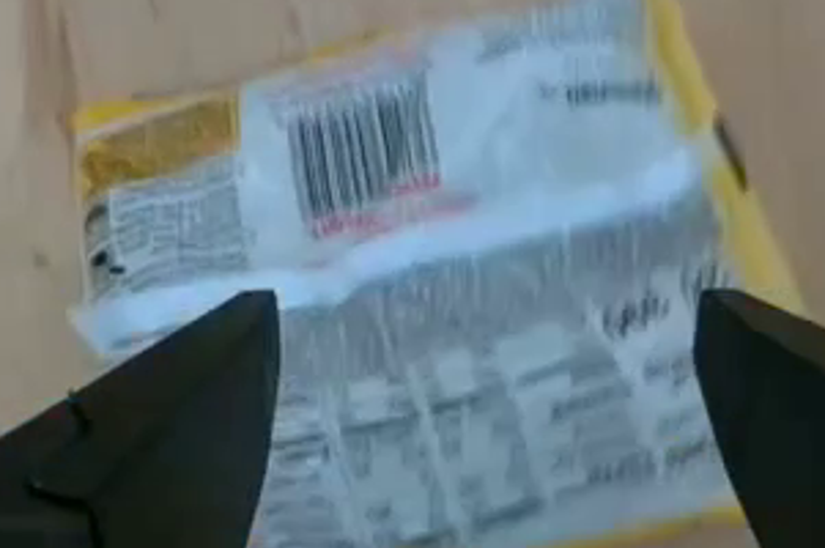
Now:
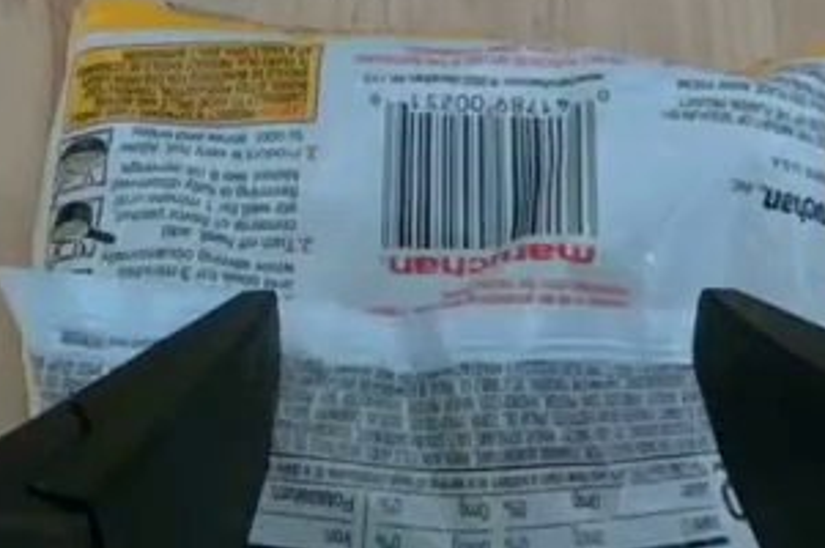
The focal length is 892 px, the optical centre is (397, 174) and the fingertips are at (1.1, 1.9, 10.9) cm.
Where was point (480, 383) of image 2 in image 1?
[382, 292]
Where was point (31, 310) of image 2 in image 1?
[94, 334]
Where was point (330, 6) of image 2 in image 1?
[258, 51]
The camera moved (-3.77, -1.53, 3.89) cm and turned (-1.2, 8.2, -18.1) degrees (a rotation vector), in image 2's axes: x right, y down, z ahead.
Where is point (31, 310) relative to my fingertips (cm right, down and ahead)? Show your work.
Same point in image 1: (94, 334)
Lens distortion: small
Without the rotation = (94, 334) rotated by (1.2, -8.2, 18.1) degrees = (-89, 196)
Shift in x = -89 − 31 = -120 px
Pixels from centre = -89 − 397 = -486 px
Depth = (focal length × move right − pixels from centre × move ahead) ÷ shift = (892 × (-3.77) − (-486) × 3.89) ÷ (-120) = (-3362.84 − (-1890.54)) ÷ (-120) = -1472.3 ÷ (-120) = 12.3 cm
Right of the camera = (x − centre x) × depth ÷ focal length = (31 − 397) × 12.3 ÷ 892 = -5.0 cm
Down from the camera = (y − centre y) × depth ÷ focal length = (310 − 174) × 12.3 ÷ 892 = 1.9 cm
From the fingertips = (right, down, depth) − fingertips = (-5.0, 1.9, 12.3) − (1.1, 1.9, 10.9) = (-6.1, 0.0, 1.4) cm
Is that point where the fingertips would close? no
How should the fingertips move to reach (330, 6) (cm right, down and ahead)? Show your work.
Same point in image 1: (258, 51)
Lens distortion: small
Without the rotation = (258, 51) rotated by (1.2, -8.2, 18.1) degrees = (175, -31)
Shift in x = 175 − 330 = -155 px
Pixels from centre = 175 − 397 = -222 px
Depth = (focal length × move right − pixels from centre × move ahead) ÷ shift = (892 × (-3.77) − (-222) × 3.89) ÷ (-155) = (-3362.84 − (-863.58)) ÷ (-155) = -2499.26 ÷ (-155) = 16.1 cm
Right of the camera = (x − centre x) × depth ÷ focal length = (330 − 397) × 16.1 ÷ 892 = -1.2 cm
Down from the camera = (y − centre y) × depth ÷ focal length = (6 − 174) × 16.1 ÷ 892 = -3.0 cm
From the fingertips = (right, down, depth) − fingertips = (-1.2, -3.0, 16.1) − (1.1, 1.9, 10.9) = (-2.3, -4.9, 5.2) cm
Is that point where the fingertips would close? no
